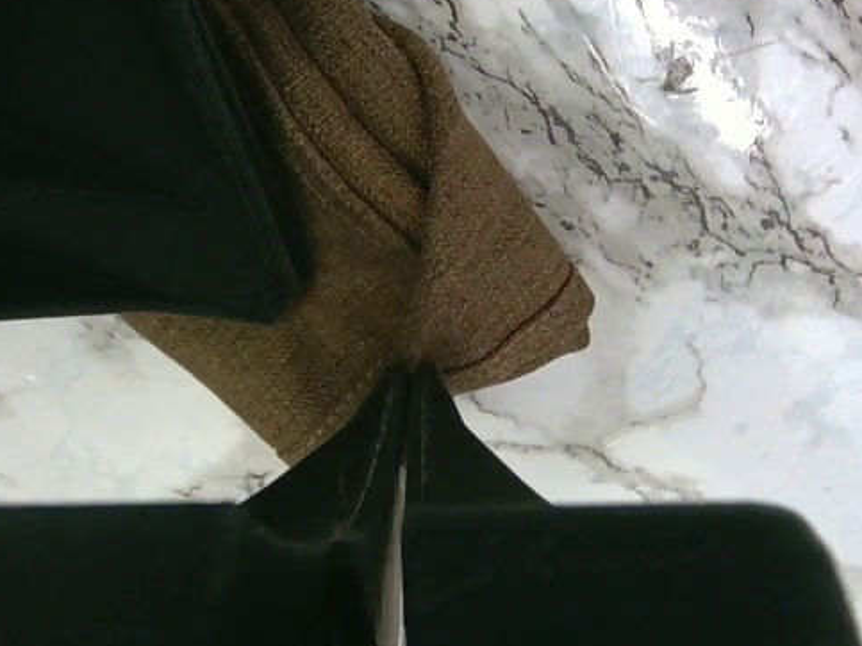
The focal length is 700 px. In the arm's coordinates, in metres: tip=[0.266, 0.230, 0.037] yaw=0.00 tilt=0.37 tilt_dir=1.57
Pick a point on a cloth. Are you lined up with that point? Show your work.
Cloth: at (441, 270)
Where the gripper would land: (412, 360)
Offset right in the image ≈ 0.006 m
Offset up in the image ≈ 0.022 m
Image right, in the arm's axes = (cos(yaw), sin(yaw)) = (cos(0.00), sin(0.00)) = (1.000, 0.000)
Image up, in the arm's axes = (-sin(yaw), cos(yaw)) = (0.000, 1.000)
Move = offset right * image right + offset up * image up = 0.006 * (1.000, 0.000) + 0.022 * (0.000, 1.000) = (0.006, 0.022) m
Target = tip + move = (0.266, 0.230) + (0.006, 0.022) = (0.272, 0.252) m
Distance to move = sqrt(0.006^2 + 0.022^2) = 0.023 m
Lined up (within 0.02 m)? 0.023 >= 0.02, so no
